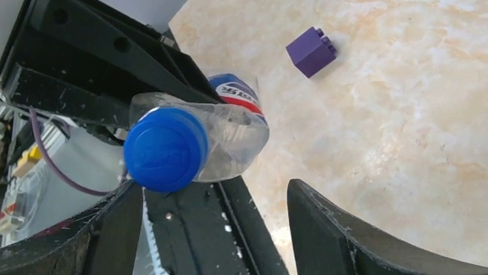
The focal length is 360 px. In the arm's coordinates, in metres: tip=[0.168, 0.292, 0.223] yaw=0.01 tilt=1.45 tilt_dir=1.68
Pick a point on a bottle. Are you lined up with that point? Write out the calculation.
Bottle: pixel (194, 142)
Going straight down, the gripper lands at: (385, 267)
Gap right in the image ~ 0.011 m, ignoring height (the point only appears left of the landing spot because of the viewpoint)
Gap up in the image ~ 0.005 m
Image right, in the arm's axes = (cos(yaw), sin(yaw)) = (cos(0.01), sin(0.01)) = (1.000, 0.010)
Image up, in the arm's axes = (-sin(yaw), cos(yaw)) = (-0.010, 1.000)
Move = gap right * image right + gap up * image up = 0.011 * (1.000, 0.010) + 0.005 * (-0.010, 1.000) = (0.011, 0.005) m
Target = tip + move = (0.168, 0.292) + (0.011, 0.005) = (0.179, 0.297) m
Distance to move = sqrt(0.011**2 + 0.005**2) = 0.012 m
Lined up (within 0.02 m)? 0.012 < 0.02, so yes
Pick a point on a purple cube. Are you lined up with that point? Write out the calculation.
Purple cube: pixel (311, 51)
Going straight down, the gripper lands at: (385, 267)
Gap right in the image ~ -0.016 m
Gap up in the image ~ 0.217 m
Image right, in the arm's axes = (cos(yaw), sin(yaw)) = (cos(0.01), sin(0.01)) = (1.000, 0.010)
Image up, in the arm's axes = (-sin(yaw), cos(yaw)) = (-0.010, 1.000)
Move = gap right * image right + gap up * image up = -0.016 * (1.000, 0.010) + 0.217 * (-0.010, 1.000) = (-0.018, 0.217) m
Target = tip + move = (0.168, 0.292) + (-0.018, 0.217) = (0.150, 0.509) m
Distance to move = sqrt((-0.018)**2 + 0.217**2) = 0.218 m
Lined up (within 0.02 m)? 0.218 >= 0.02, so no
